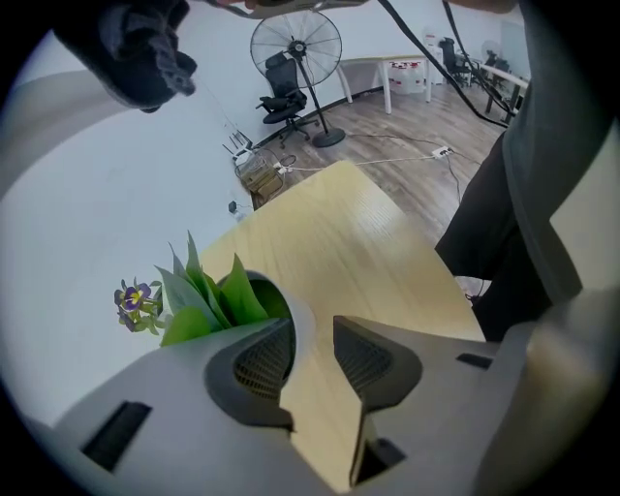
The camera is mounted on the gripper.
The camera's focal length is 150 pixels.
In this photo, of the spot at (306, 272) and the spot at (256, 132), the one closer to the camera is the spot at (306, 272).
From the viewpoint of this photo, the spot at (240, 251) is 25.7 centimetres away.
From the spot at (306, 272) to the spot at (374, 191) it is 17.0 centimetres.
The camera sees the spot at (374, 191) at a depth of 22.0 centimetres.
